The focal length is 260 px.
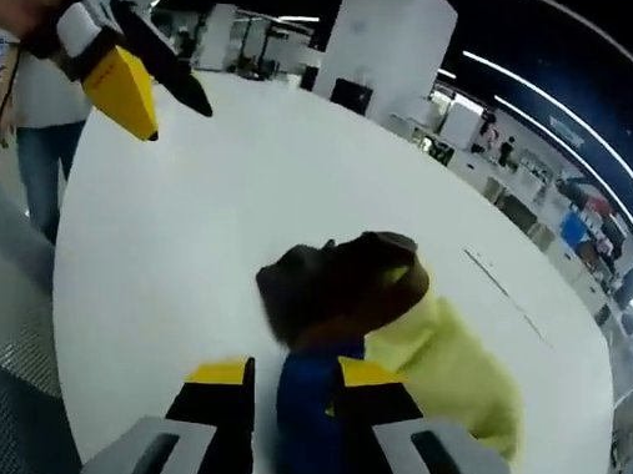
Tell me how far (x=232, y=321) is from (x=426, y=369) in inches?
5.72

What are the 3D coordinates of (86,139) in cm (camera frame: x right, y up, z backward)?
(-43.1, 19.4, -33.5)

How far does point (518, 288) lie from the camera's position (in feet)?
1.373

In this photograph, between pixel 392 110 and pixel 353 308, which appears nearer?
pixel 353 308

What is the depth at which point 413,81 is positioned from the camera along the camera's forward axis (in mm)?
2586

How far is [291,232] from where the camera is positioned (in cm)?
30.8

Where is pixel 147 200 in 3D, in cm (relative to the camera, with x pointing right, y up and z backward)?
(-19.9, 4.6, -26.7)

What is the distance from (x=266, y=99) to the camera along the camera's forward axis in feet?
3.021

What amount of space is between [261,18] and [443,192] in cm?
820.4

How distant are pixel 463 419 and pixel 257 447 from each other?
124 millimetres

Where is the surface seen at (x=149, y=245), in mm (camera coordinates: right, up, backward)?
(-161, -7, -219)

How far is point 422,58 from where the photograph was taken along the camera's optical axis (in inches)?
94.83

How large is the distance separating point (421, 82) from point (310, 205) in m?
3.236

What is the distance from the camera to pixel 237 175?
0.377 meters

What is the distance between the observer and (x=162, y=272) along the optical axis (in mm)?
203

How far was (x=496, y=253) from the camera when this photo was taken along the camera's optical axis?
49.8 cm

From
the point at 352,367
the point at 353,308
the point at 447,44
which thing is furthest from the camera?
the point at 447,44

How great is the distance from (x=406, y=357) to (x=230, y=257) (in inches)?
7.17

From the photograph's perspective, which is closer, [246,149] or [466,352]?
[466,352]

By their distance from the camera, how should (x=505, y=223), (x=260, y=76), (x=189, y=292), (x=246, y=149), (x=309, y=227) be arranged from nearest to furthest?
(x=189, y=292) → (x=309, y=227) → (x=246, y=149) → (x=505, y=223) → (x=260, y=76)

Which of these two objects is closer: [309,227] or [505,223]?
[309,227]

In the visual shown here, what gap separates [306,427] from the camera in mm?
117

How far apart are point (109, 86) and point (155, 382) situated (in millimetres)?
177
